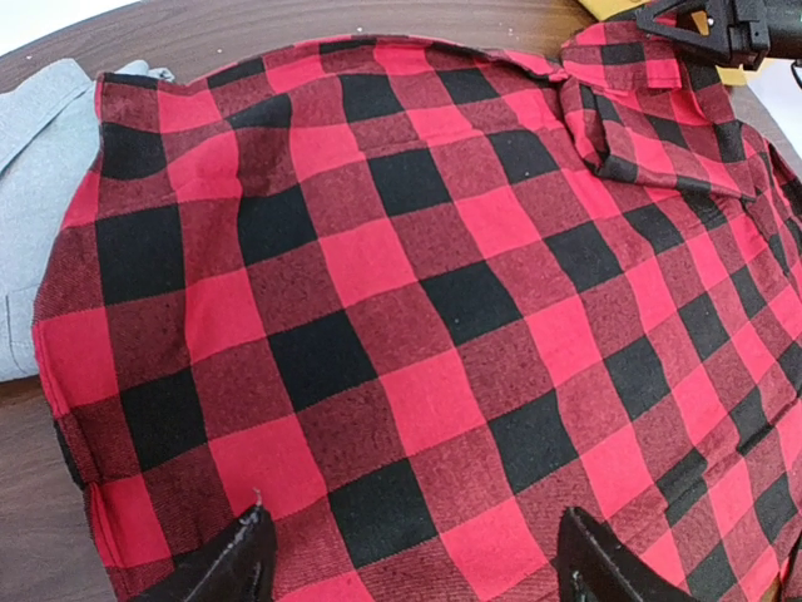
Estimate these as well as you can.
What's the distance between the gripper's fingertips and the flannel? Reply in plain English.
From the fingertips, the distance to the flannel comes to 13.2 centimetres.
